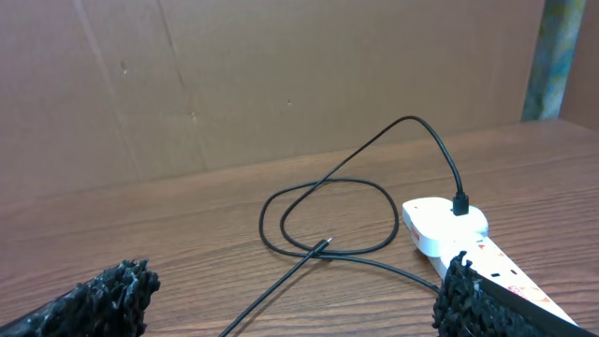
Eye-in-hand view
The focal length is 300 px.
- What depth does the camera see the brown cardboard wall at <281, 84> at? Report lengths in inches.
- Roughly 23.0 in.
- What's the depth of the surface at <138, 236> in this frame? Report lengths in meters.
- Roughly 0.459 m.
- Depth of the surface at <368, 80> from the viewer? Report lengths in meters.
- Roughly 0.588 m.
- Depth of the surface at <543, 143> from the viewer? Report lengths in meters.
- Roughly 0.534 m.
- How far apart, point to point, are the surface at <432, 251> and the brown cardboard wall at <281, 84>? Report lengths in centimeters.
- Roughly 40.8 cm.
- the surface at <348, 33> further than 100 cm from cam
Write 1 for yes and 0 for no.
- 0
